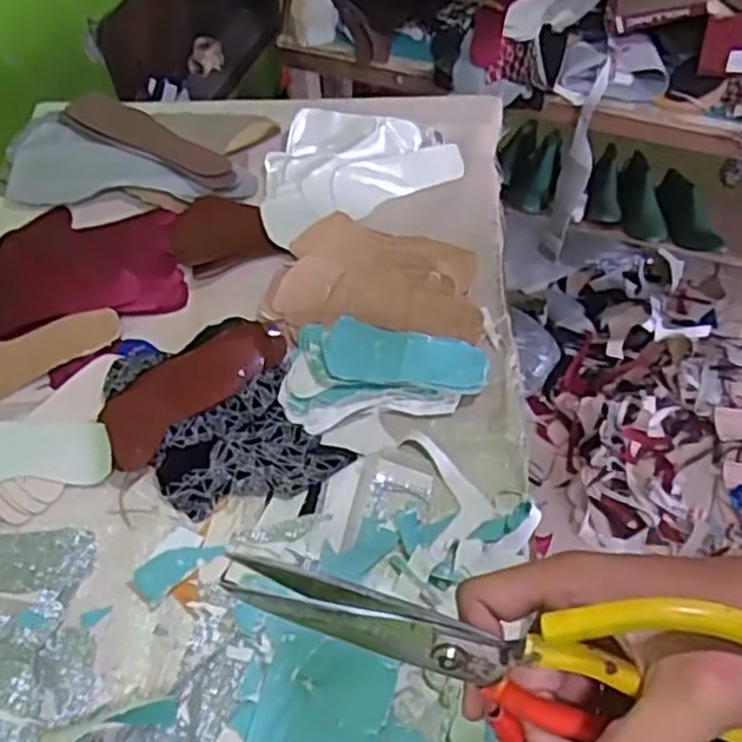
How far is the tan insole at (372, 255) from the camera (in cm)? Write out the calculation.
Opposite edges: (303, 232), (475, 277)
True size ≈ 19.3 cm
Apparent size = √((475 - 303)² + (277 - 232)²) = 178 px
Focal length ≈ 770 px
Depth = focal length × true size / apparent size = 770 × 19.3 / 178 = 83.5 cm
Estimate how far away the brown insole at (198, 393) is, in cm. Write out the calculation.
Opposite edges: (114, 468), (284, 336)
True size ≈ 21.1 cm
Apparent size = √((284 - 114)² + (468 - 336)²) = 215 px
Depth = focal length × true size / apparent size = 770 × 21.1 / 215 = 75.6 cm
